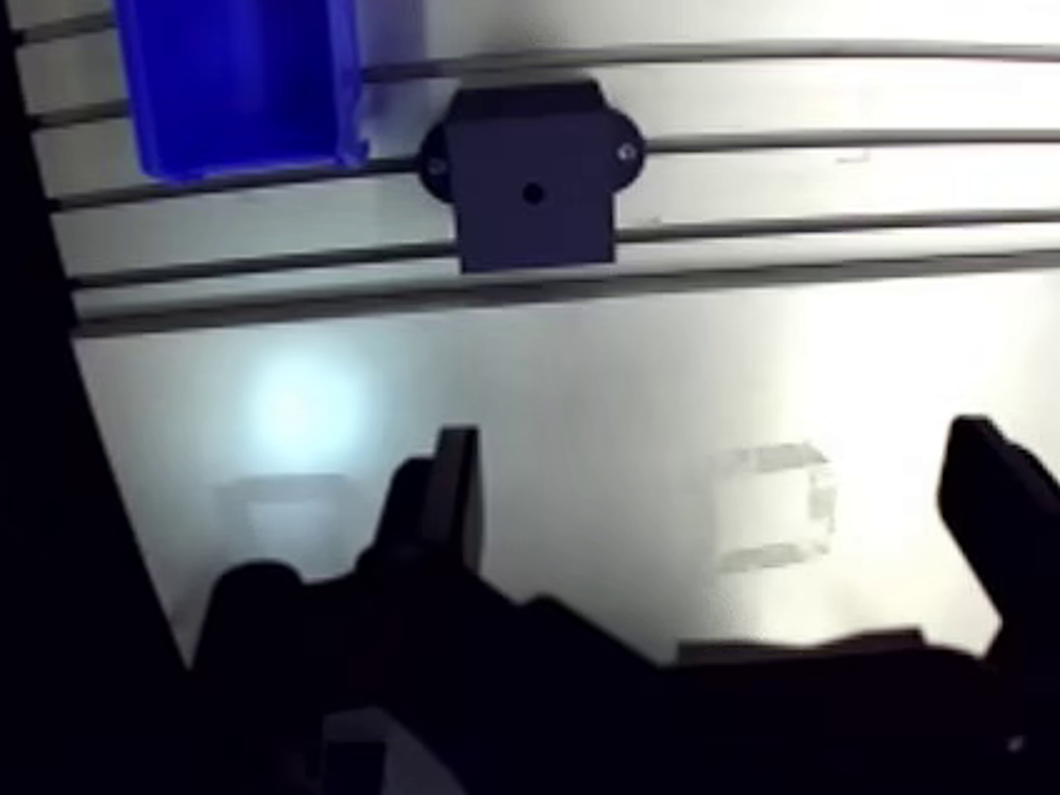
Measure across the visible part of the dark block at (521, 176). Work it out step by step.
Real size ≈ 11.4 cm
Edges: (424, 183), (644, 168)
Size in the image = √((644 − 424)² + (183 − 168)²) = 221 px
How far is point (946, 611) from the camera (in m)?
0.650
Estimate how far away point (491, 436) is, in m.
0.563
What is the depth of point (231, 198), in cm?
50.5
